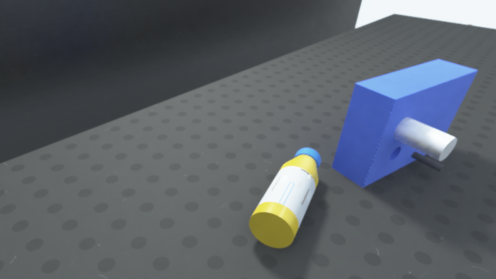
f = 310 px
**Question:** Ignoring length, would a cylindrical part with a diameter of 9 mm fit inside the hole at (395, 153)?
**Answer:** Yes

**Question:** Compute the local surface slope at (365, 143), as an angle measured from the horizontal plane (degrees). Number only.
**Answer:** 90

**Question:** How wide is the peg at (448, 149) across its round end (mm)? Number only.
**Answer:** 26

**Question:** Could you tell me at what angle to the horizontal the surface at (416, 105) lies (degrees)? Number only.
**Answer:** 90

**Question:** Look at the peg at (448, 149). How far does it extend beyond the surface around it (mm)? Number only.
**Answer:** 49

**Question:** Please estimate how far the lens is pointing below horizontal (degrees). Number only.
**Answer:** 31

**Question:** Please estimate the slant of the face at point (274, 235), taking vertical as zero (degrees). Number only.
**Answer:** 0

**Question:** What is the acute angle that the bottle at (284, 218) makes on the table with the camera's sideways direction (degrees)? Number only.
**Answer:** 66

